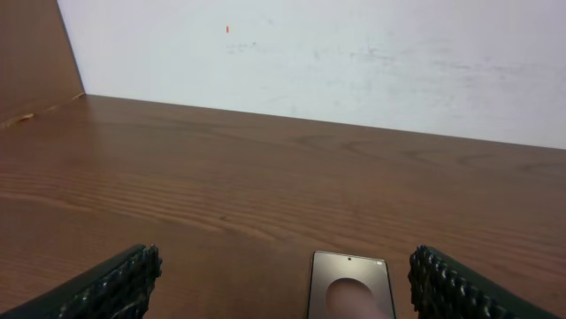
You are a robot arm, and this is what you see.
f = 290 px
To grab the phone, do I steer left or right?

Right.

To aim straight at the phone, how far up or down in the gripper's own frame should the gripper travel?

Down 161 mm.

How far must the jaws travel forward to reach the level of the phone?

Roughly 115 mm.

